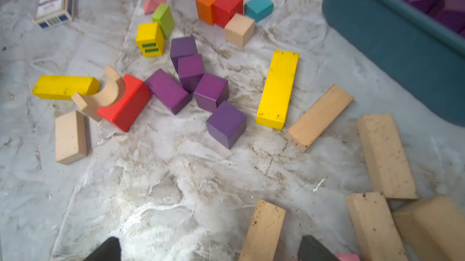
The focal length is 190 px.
The purple brick at column 174, row 97, left of the hand or right of it?
left

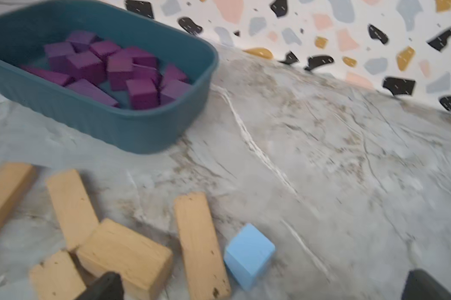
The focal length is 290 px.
The purple brick at column 144, row 96, left of the hand or right of it?
left

